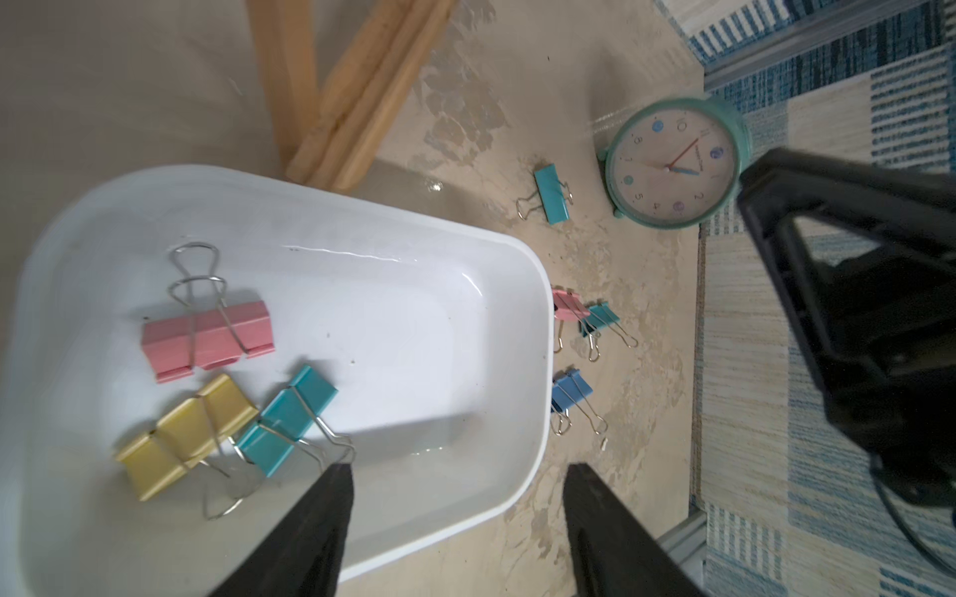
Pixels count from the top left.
Which way, and how far, should the hand shift sideways to be centered on the storage box seen at (393, 289)? Left: 0.047 meters.
How far does the teal binder clip seen at (287, 419) lie from the point of view of this shot? 0.181 meters.
Looking at the fingertips, which is closer: the pink binder clip seen at (207, 335) or the lone teal clip seen at (551, 193)? The pink binder clip.
to reach the yellow binder clip seen at (183, 437) do the jaws go right? Nope.
Along the tool's pointing axis, how far past the tip is the storage box seen at (393, 289)? 0.143 meters.
what is distance of the yellow binder clip seen at (183, 437) to the camera 0.155 meters.
Identify whether the teal binder clip seen at (287, 419) is left or right of the gripper in the image. Left.
